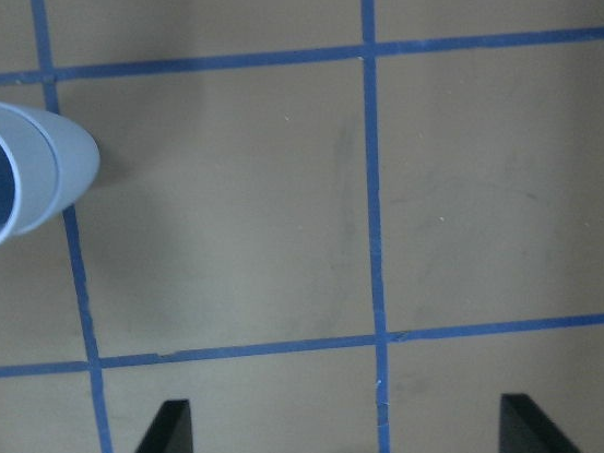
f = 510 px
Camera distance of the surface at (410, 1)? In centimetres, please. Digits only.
37.6
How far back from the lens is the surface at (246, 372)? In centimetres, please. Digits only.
43.6
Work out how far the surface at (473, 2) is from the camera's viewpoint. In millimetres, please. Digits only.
377
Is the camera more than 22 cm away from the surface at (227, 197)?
Yes
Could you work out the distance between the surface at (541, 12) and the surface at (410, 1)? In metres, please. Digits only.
0.100
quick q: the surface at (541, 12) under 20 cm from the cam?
No
